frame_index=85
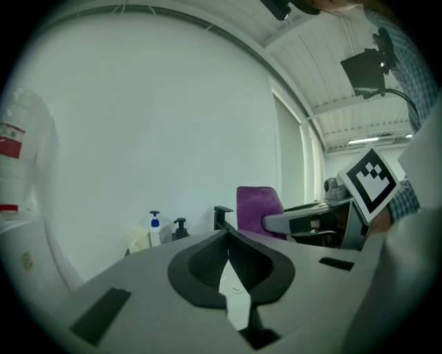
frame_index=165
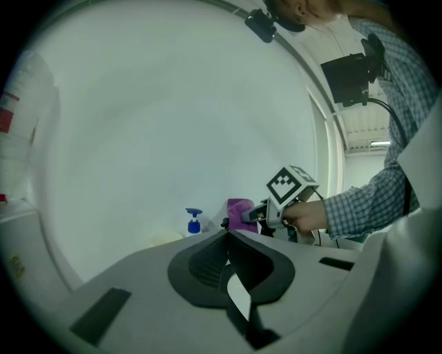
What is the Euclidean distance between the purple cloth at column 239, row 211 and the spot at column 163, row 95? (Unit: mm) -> 441 millimetres
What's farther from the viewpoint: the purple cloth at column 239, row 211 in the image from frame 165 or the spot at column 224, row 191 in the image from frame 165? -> the spot at column 224, row 191 in the image from frame 165
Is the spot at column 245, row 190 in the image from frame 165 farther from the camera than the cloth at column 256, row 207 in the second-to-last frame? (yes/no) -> yes
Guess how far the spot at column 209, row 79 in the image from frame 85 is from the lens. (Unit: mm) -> 586 millimetres
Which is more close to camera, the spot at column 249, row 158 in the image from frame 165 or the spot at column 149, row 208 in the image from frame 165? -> the spot at column 149, row 208 in the image from frame 165
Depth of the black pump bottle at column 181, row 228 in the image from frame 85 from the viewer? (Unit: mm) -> 470 millimetres
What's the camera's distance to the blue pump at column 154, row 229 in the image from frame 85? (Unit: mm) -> 391 millimetres
